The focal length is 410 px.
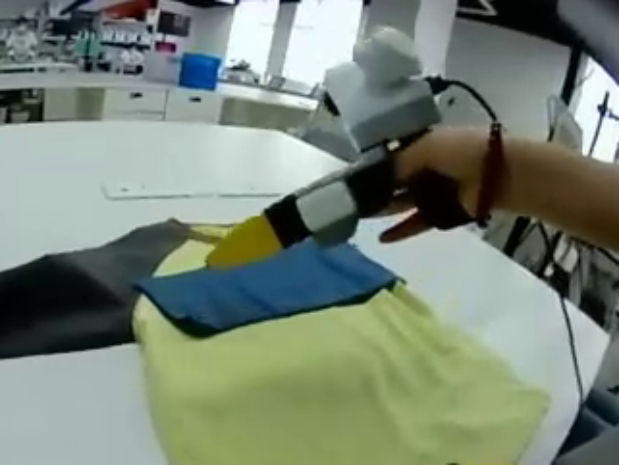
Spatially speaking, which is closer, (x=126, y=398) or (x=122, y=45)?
(x=126, y=398)

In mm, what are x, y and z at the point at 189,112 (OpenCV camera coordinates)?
(-730, -791, 2488)

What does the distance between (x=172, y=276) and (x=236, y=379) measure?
0.459ft

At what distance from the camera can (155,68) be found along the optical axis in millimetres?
2698

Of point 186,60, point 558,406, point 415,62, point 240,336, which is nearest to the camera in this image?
point 415,62

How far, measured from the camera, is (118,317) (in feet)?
0.960

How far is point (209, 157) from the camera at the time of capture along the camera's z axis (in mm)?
854

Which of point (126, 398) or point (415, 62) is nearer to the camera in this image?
point (126, 398)

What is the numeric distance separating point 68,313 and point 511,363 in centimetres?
46.5

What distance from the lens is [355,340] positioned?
373 mm

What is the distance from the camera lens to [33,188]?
1.655 ft

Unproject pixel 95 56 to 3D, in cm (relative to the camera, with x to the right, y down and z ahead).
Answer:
(-282.9, -264.6, 487.4)

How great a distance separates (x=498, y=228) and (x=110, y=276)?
258.5 cm

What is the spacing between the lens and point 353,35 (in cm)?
506.6

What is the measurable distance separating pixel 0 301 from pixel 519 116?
16.485 feet

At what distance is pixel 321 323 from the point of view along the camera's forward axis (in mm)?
382

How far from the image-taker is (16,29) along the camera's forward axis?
4.177 meters

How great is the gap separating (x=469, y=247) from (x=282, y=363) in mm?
594

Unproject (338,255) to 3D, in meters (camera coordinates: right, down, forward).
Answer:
(0.037, 0.029, 0.526)

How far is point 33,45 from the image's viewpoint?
14.287 ft

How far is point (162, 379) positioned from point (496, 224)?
8.552 feet

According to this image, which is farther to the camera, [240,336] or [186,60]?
[186,60]

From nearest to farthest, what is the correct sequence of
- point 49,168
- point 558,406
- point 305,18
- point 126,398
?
point 126,398 < point 558,406 < point 49,168 < point 305,18
